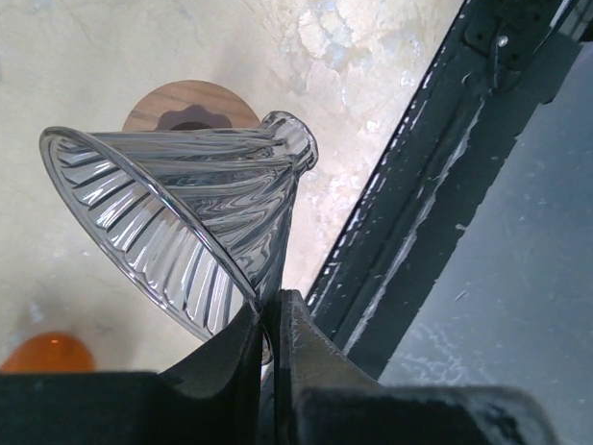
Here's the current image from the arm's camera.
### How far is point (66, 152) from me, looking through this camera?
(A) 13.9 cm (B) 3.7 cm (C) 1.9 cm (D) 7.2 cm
A

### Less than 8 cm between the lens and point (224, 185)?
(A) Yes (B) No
B

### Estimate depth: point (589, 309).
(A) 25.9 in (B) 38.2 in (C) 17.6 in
C

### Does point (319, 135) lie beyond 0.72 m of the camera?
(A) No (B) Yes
A

